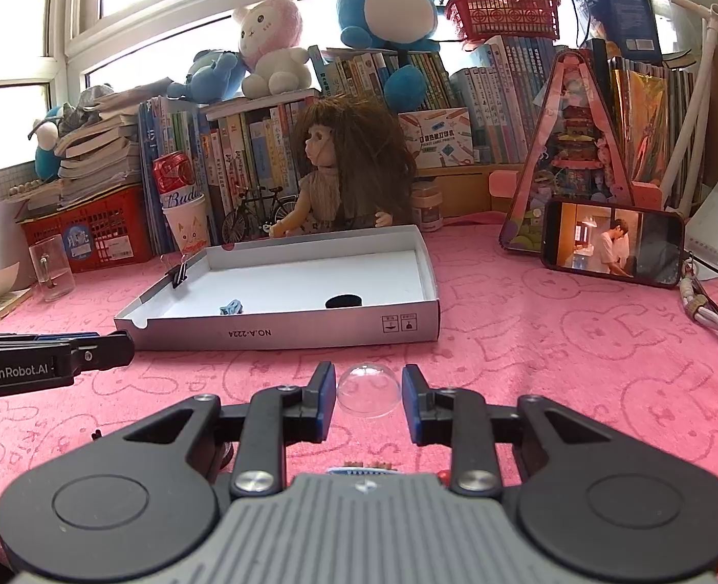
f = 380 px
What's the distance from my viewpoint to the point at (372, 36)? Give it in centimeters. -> about 57.1 cm
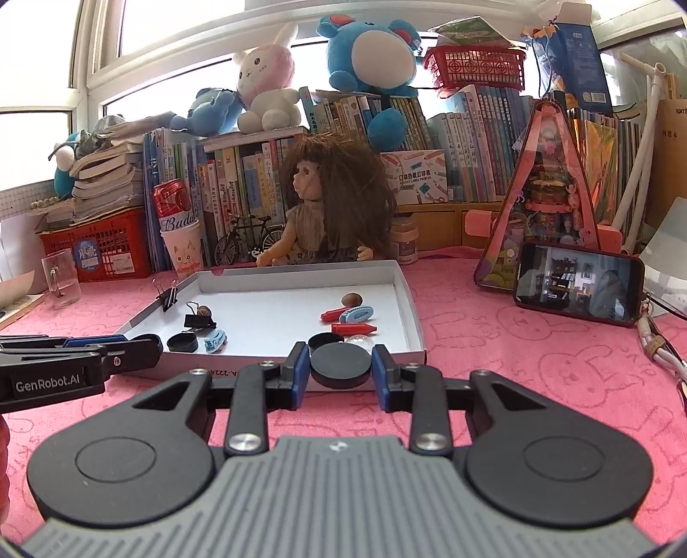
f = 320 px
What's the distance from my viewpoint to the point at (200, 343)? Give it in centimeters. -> about 31.8 cm
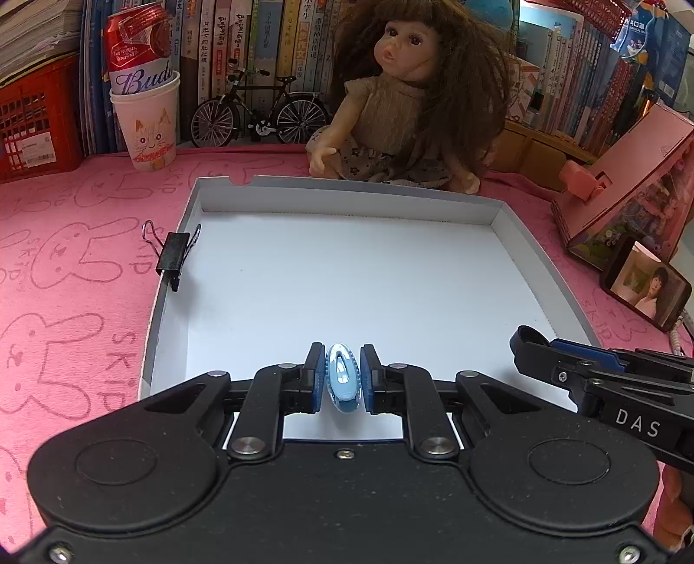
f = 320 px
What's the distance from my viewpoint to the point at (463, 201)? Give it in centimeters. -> about 30.2 cm
